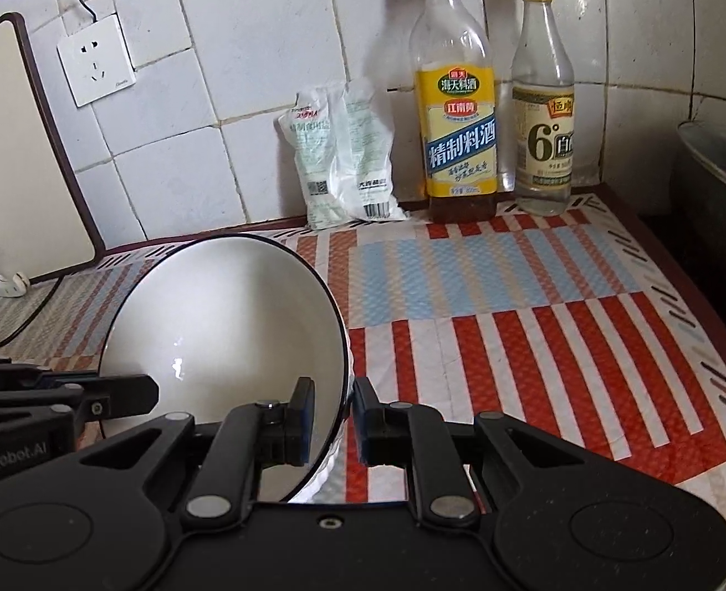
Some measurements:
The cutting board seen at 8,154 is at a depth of 365 mm.
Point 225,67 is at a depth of 373 mm.
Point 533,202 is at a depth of 412 mm.
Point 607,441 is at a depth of 218 mm.
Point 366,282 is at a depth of 369 mm.
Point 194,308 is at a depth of 171 mm.
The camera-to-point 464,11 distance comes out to 304 mm.
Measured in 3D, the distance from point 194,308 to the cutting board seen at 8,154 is 469 mm.
